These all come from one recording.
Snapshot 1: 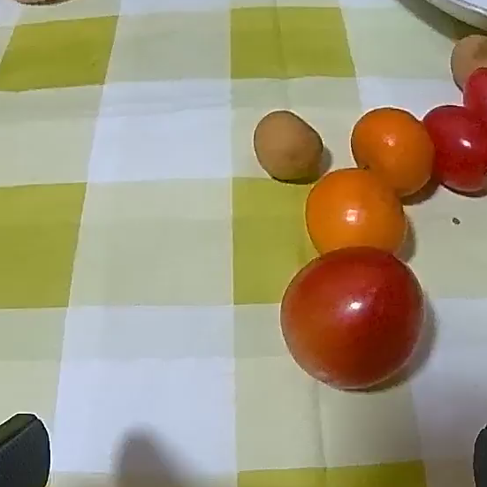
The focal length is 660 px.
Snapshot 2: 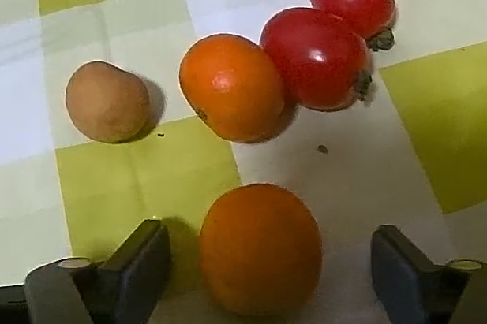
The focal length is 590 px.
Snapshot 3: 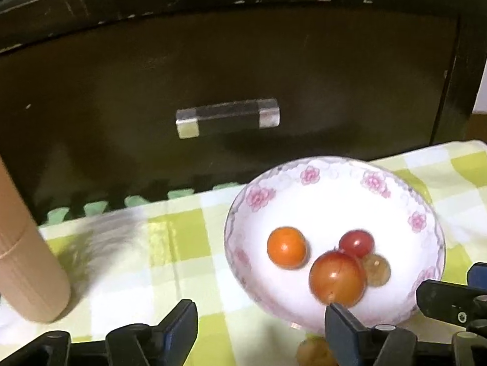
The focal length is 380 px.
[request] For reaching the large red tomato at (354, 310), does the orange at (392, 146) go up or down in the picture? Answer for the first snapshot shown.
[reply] Down.
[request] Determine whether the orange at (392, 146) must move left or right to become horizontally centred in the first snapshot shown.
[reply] Left.
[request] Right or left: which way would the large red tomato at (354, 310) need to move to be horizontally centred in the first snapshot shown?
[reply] Left.
